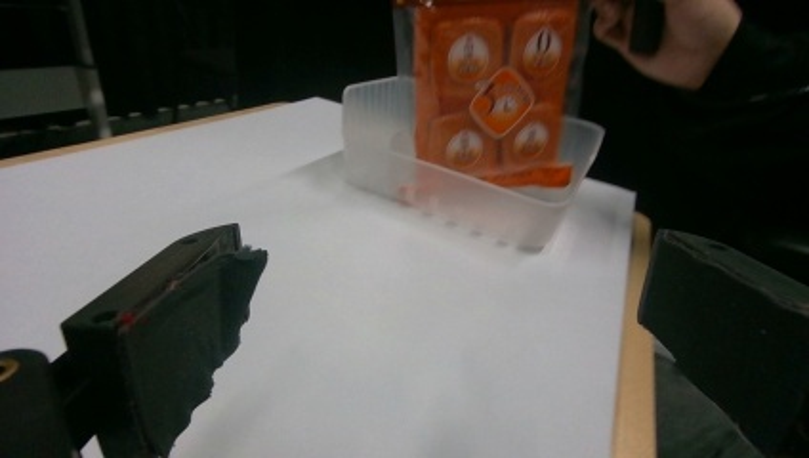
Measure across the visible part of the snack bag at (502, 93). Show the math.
Physical size: about 13.2 cm
Opposite edges: (416, 93), (565, 93)
Size in pixels = 565 - 416 = 149 px
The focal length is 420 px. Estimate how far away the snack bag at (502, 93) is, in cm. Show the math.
Depth = focal length * physical size / size in pixels = 420 * 13.2 / 149 = 37.2 cm
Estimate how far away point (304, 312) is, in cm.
26.4
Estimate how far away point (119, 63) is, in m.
2.026
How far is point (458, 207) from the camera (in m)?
0.374
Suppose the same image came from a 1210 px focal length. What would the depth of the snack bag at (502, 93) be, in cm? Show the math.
Depth = focal length * physical size / size in pixels = 1210 * 13.2 / 149 = 107.2 cm
